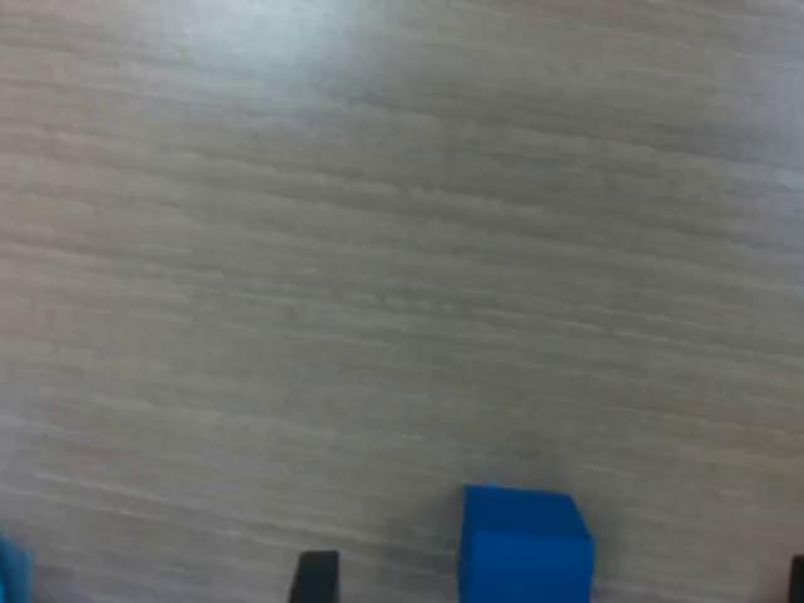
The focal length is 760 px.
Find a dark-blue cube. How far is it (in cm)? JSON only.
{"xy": [525, 545], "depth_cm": 16.0}
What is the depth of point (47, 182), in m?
0.179
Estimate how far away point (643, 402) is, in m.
0.183
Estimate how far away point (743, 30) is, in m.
0.171
